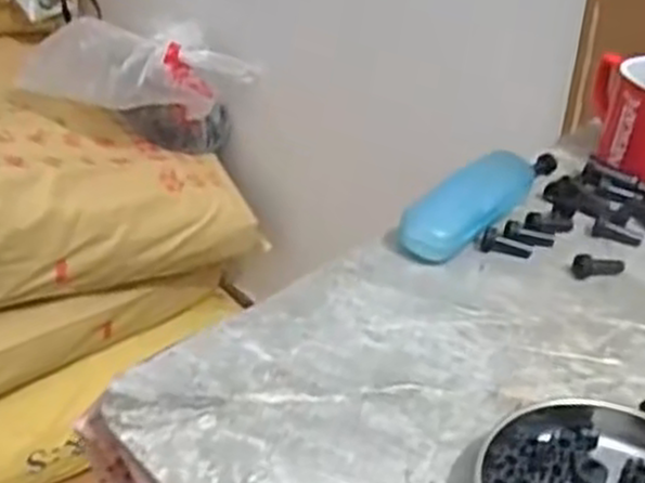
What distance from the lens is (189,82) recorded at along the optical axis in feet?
4.112

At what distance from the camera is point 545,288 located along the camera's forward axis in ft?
2.081

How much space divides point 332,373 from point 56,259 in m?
0.756

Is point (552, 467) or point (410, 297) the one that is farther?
point (410, 297)

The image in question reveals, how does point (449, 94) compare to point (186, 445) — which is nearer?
point (186, 445)

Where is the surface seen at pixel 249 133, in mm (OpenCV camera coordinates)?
(-122, -181, 1420)

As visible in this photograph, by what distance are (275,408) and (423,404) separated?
0.093 metres

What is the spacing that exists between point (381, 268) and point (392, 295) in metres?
0.031

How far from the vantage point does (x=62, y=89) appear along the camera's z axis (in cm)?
122.3

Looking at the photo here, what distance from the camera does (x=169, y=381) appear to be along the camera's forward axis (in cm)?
52.5

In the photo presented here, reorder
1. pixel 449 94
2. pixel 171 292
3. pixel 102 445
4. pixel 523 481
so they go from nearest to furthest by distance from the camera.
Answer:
1. pixel 523 481
2. pixel 102 445
3. pixel 449 94
4. pixel 171 292

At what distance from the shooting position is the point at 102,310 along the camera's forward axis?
1.331 meters

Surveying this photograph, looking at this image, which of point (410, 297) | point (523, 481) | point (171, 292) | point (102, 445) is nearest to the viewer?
point (523, 481)

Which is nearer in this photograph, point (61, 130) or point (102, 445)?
point (102, 445)

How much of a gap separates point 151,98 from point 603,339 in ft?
2.692

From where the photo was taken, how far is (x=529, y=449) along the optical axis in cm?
49.2

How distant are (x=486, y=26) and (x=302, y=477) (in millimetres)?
743

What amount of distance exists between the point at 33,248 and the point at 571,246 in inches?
30.95

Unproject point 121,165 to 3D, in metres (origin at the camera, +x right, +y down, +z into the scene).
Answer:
(-0.300, -0.114, 1.259)

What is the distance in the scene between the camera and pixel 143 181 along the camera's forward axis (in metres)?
1.288

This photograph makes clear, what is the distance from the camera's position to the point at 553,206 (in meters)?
0.708

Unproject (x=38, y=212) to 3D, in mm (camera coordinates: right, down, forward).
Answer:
(-395, -40, 1167)

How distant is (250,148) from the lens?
142.6 centimetres
